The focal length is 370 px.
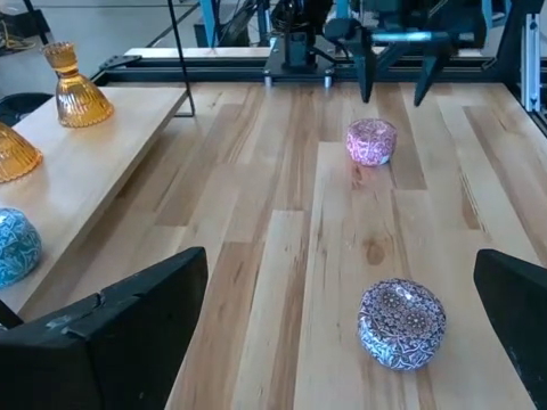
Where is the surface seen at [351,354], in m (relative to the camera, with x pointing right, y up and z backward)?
(0.061, -0.116, -0.279)

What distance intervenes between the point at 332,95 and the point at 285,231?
0.349 metres

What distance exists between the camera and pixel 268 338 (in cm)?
29.8

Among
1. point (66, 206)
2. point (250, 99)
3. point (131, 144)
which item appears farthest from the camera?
point (250, 99)

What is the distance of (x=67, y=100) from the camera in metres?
0.501

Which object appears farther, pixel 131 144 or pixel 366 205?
pixel 131 144

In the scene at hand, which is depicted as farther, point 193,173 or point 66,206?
point 193,173

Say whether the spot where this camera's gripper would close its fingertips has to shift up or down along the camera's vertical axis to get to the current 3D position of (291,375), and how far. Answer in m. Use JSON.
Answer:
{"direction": "down", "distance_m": 0.107}

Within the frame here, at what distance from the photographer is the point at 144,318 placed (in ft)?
0.254

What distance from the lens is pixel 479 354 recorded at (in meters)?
0.267

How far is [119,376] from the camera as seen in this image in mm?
70

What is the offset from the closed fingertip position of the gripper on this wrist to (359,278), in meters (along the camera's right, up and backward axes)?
(0.059, -0.047, -0.226)

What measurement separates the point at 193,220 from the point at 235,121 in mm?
230

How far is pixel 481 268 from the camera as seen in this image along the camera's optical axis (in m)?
0.099

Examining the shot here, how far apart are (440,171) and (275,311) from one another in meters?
0.281

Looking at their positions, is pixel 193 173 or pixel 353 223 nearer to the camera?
pixel 353 223

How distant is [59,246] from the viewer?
0.336m

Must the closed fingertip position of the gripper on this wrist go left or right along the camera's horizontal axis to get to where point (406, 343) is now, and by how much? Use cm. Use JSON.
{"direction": "right", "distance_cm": 6.9}

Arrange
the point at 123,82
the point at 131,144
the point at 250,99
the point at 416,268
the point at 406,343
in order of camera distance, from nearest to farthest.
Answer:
the point at 406,343 < the point at 416,268 < the point at 131,144 < the point at 250,99 < the point at 123,82

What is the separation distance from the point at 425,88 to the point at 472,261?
212 millimetres

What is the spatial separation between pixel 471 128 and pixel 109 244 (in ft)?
1.658

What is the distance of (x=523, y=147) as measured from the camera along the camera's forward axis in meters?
0.476

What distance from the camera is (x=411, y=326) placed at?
24.9 centimetres

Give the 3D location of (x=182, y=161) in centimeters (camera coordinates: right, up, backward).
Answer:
(-12.0, 5.9, -51.1)

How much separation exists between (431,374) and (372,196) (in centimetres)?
21.0

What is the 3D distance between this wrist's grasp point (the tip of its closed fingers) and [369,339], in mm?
171

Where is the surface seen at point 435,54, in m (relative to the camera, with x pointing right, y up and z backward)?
(0.185, 0.172, -0.404)
